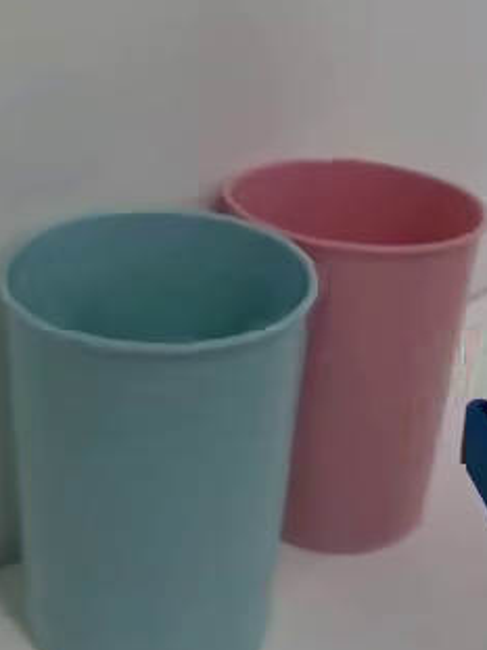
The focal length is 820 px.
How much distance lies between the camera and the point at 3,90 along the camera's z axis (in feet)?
1.347

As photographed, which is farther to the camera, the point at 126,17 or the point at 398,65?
the point at 398,65

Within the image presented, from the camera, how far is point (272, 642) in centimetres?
51.1

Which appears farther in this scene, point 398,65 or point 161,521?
point 398,65

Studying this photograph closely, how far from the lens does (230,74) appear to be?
524mm

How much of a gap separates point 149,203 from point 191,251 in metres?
0.048

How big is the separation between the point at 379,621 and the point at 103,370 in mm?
269

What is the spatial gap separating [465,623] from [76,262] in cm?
31.8

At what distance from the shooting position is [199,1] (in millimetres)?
481

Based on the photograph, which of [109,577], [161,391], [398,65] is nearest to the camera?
[161,391]

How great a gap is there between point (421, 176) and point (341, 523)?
0.241m

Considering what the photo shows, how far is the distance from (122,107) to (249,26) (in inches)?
4.43

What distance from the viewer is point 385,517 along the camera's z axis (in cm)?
57.3

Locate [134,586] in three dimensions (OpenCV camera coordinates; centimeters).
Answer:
(-5.5, 12.8, 42.7)

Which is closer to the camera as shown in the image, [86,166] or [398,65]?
[86,166]

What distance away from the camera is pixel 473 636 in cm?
52.7

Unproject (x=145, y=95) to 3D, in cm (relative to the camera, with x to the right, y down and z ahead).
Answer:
(-5.9, -13.9, 48.0)

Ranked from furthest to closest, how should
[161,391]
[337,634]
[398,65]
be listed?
[398,65] > [337,634] > [161,391]

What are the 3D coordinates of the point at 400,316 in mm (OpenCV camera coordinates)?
(90, -7, 492)

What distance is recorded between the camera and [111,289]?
498 mm

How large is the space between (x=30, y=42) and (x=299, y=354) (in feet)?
0.700

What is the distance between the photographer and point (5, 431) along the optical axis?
0.506 metres

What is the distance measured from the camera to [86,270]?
0.484 meters
